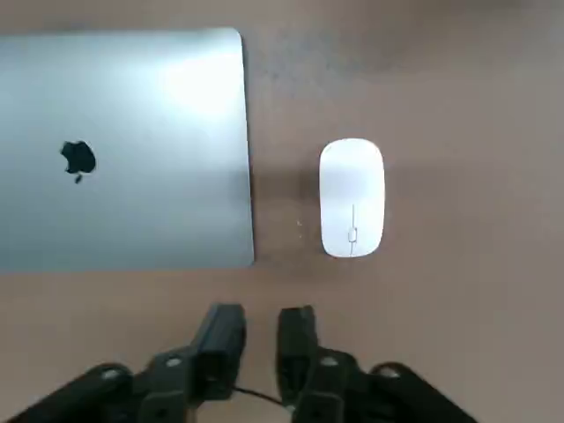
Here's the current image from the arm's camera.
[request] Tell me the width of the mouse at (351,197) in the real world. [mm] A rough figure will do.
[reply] approximately 60 mm
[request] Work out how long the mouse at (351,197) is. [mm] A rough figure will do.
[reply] approximately 111 mm
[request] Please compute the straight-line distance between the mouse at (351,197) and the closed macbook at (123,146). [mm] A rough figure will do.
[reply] approximately 209 mm
